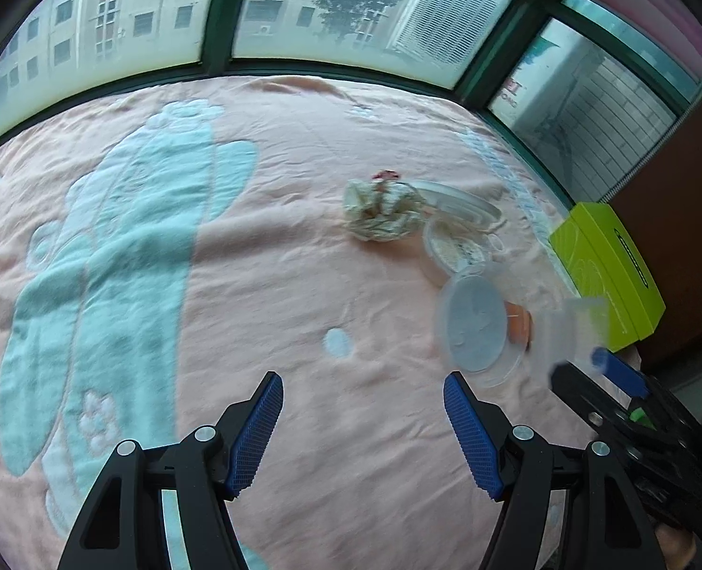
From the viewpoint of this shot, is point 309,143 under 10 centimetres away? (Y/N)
N
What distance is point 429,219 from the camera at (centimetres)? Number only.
22.6
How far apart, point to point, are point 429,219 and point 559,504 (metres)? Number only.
0.290
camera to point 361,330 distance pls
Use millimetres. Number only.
197
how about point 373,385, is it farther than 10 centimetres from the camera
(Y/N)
Y
